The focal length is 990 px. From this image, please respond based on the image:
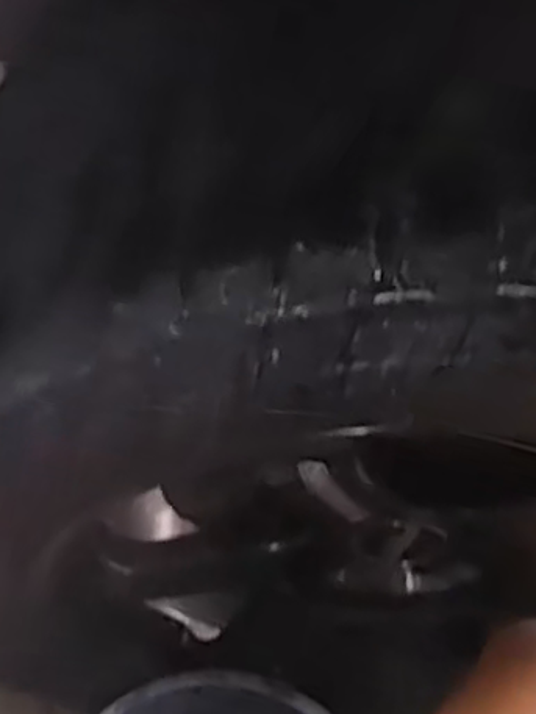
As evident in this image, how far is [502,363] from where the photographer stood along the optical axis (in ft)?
1.421

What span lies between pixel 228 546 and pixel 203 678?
16.3 cm

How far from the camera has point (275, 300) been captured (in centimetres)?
42.1

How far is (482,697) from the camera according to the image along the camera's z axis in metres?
0.721

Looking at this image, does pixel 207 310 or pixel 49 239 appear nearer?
pixel 207 310

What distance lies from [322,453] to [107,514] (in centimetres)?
22.9

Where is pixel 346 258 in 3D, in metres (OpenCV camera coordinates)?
(0.031, -0.039, 0.414)

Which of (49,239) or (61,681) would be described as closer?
(49,239)

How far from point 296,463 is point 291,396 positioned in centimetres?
11.5

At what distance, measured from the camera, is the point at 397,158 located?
1.386 feet

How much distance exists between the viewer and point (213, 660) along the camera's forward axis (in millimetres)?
818

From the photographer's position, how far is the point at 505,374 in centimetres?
43.8

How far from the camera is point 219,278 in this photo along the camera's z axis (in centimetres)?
42.8

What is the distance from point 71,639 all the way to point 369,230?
20.94 inches

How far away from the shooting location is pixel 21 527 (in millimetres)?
556

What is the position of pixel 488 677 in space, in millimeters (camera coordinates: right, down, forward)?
(163, 237, 730)

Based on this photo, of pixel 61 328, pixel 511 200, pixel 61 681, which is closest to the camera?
pixel 511 200

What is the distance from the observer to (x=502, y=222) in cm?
41.0

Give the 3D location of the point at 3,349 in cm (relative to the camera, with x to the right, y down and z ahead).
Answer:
(-12.8, -0.4, 47.8)

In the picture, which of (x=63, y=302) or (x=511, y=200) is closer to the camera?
(x=511, y=200)

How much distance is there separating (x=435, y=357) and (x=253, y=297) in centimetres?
8.0

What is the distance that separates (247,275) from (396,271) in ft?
0.198

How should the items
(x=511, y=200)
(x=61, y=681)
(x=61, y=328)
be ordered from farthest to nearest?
1. (x=61, y=681)
2. (x=61, y=328)
3. (x=511, y=200)
